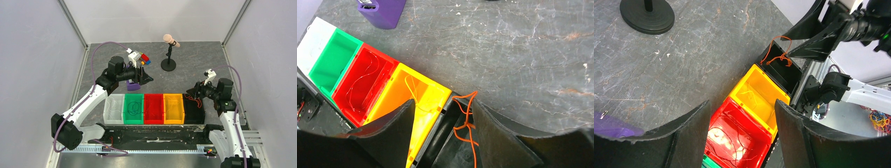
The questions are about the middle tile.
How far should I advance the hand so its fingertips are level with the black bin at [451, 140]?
2.1cm

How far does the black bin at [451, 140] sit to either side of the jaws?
1.4cm right

